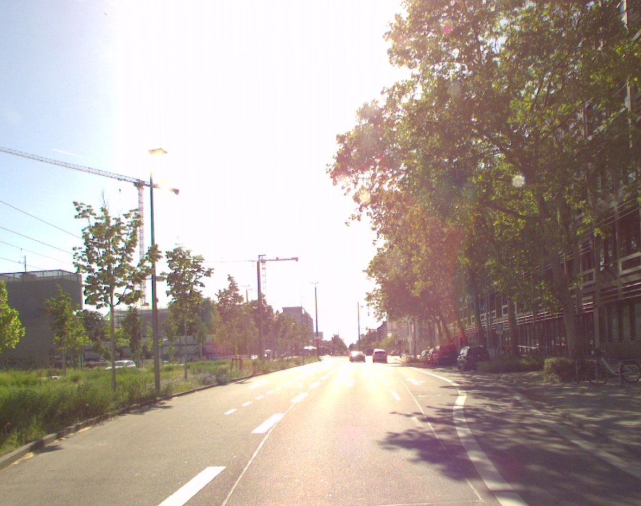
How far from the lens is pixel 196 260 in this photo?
23366mm

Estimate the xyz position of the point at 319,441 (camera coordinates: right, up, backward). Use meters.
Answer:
(-0.02, -3.09, -8.42)

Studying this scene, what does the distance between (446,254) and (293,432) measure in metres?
16.9

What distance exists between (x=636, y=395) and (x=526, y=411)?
3.62m

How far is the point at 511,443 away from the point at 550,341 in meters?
41.8

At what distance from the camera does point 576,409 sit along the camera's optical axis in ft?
37.1

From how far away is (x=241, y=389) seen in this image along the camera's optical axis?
66.8 feet

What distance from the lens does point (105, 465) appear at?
278 inches

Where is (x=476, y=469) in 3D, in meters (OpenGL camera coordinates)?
(1.94, -2.63, -6.10)

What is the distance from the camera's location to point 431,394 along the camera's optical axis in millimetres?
16962

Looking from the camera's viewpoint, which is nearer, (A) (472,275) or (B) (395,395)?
(B) (395,395)

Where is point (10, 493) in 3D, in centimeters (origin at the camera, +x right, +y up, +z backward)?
(-353, -268, -572)

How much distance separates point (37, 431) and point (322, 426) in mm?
5285

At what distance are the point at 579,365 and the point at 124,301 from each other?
1697cm

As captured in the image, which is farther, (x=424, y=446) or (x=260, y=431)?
(x=260, y=431)

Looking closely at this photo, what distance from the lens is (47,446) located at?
343 inches

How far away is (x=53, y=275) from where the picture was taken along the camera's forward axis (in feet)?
230

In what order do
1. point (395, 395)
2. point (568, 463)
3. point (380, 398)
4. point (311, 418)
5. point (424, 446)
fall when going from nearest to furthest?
point (568, 463) → point (424, 446) → point (311, 418) → point (380, 398) → point (395, 395)

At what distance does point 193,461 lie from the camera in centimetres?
703

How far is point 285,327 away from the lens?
5307cm

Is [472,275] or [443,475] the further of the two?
[472,275]

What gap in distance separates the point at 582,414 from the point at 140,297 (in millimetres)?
12283

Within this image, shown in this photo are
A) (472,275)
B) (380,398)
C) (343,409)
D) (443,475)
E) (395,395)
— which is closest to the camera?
(443,475)
